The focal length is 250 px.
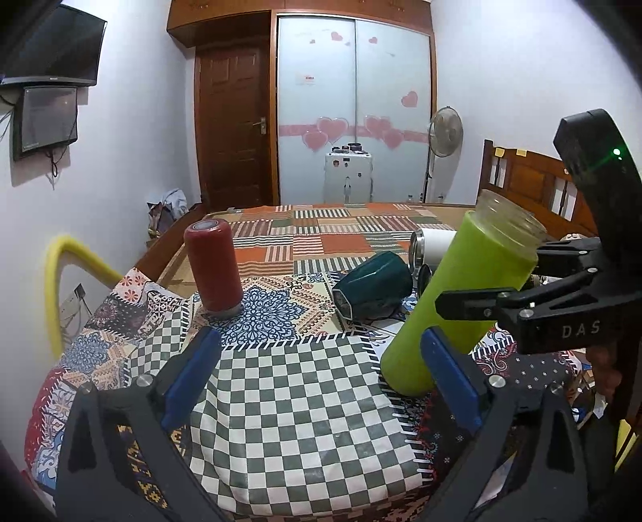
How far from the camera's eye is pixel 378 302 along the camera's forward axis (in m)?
0.28

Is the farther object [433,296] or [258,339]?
[258,339]

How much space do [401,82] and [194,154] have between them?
89.21 inches

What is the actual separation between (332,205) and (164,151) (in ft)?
5.33

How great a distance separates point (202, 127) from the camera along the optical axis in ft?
7.20

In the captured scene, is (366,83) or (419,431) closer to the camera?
(419,431)

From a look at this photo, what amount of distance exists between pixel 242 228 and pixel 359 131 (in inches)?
58.70

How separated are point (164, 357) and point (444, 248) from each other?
1.372 feet

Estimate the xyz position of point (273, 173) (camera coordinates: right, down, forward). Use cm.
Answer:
(-41.1, -72.8, 200.6)

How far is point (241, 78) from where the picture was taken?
6.585 ft

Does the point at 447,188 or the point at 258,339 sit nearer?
the point at 258,339

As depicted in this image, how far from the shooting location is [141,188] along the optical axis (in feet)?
4.54

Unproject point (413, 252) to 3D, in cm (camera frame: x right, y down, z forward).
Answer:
(14.2, -0.9, 36.3)

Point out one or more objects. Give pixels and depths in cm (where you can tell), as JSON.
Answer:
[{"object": "dark teal cup", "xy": [373, 291], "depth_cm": 27.4}, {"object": "green cup", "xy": [447, 273], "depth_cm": 14.1}, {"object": "red cup", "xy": [215, 271], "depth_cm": 26.5}, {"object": "wooden headboard", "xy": [530, 185]}, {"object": "patterned bedspread", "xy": [289, 394], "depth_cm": 20.5}]

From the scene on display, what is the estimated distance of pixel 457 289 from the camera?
133mm

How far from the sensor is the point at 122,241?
1.16 meters

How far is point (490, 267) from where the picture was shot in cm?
11.4

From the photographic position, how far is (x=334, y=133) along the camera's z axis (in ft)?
6.38
